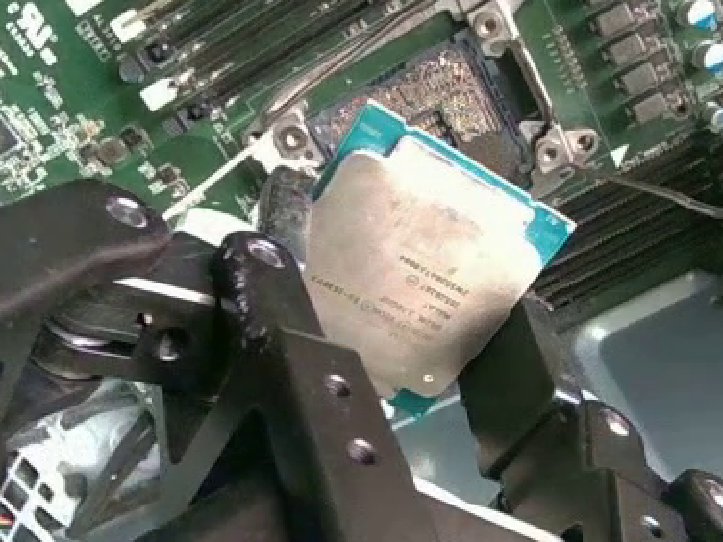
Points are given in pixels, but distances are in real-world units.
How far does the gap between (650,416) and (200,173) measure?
0.547 feet

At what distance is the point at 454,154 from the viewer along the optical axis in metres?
0.133

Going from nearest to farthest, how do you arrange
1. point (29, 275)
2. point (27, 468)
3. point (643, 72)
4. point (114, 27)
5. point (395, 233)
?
point (29, 275), point (395, 233), point (114, 27), point (643, 72), point (27, 468)

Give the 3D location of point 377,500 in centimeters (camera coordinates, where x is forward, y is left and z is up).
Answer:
(7.2, -0.2, -2.2)

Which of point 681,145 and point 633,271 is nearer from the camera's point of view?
point 681,145

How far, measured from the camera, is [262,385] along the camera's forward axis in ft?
0.281

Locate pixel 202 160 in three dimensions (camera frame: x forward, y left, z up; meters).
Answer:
(0.259, 0.054, 0.037)

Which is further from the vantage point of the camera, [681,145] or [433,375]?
[681,145]

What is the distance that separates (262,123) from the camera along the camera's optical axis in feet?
0.826

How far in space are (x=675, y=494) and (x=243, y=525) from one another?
7.2 cm

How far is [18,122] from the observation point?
0.827 feet

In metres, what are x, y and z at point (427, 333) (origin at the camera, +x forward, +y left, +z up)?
(0.146, -0.013, -0.012)

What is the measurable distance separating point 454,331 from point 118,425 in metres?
0.222

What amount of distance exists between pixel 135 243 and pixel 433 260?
0.059 metres

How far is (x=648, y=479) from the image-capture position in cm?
11.1

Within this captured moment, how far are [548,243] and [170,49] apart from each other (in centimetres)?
14.9

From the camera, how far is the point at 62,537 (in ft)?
1.027

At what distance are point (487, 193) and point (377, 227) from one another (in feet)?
0.066

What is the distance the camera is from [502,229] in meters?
0.137

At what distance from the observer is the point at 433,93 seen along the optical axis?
0.248 metres

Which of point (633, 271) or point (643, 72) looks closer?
point (643, 72)

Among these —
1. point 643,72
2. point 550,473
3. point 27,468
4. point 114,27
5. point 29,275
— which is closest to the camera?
point 29,275

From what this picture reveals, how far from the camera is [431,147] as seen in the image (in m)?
0.132
